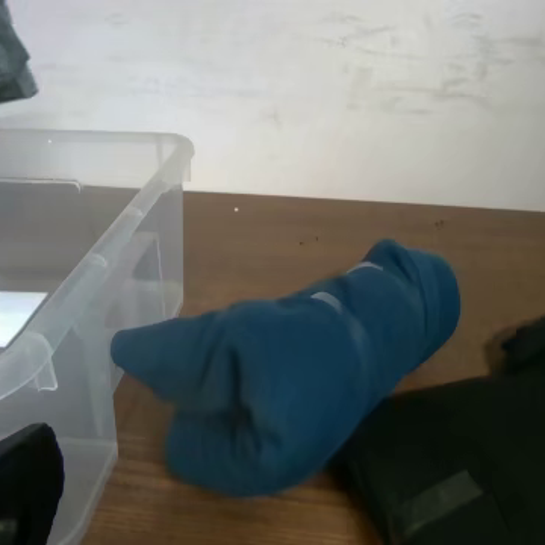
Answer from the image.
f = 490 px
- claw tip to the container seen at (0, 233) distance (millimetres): 426
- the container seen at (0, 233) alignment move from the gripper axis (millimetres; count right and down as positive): -259, 77
